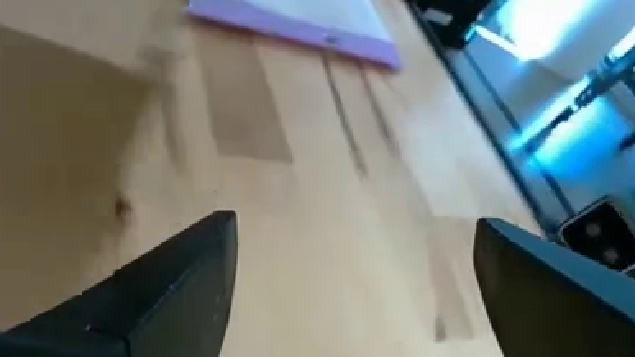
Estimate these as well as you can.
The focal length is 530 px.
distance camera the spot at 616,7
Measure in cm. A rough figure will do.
~282cm
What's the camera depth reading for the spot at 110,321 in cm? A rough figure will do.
~6cm
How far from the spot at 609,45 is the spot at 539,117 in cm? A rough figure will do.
~69cm
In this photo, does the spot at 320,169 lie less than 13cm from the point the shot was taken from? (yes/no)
no
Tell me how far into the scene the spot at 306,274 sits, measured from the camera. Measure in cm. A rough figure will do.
~25cm
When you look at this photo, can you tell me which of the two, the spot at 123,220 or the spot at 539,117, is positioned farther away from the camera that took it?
the spot at 539,117
